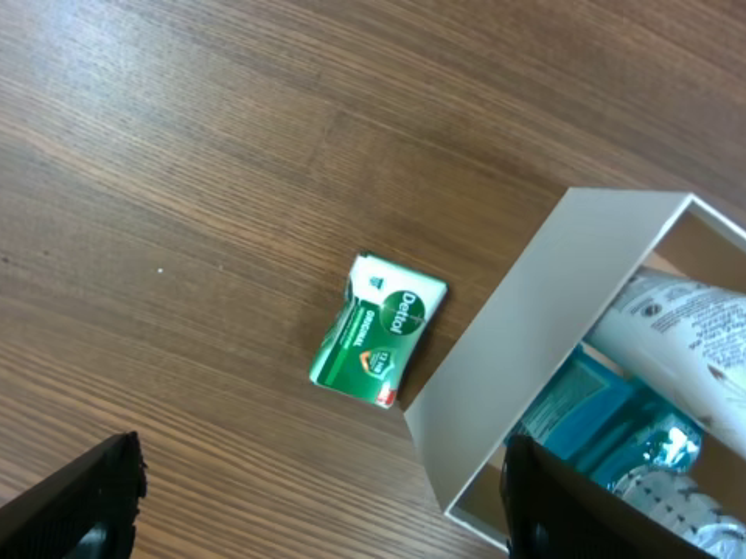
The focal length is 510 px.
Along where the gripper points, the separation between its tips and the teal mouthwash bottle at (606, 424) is 109mm.
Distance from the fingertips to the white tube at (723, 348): 179mm.
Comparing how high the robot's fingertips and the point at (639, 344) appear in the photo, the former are lower.
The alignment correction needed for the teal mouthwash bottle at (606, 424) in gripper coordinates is 131mm to the right and 90mm down.
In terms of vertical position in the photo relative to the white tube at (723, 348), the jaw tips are further down.
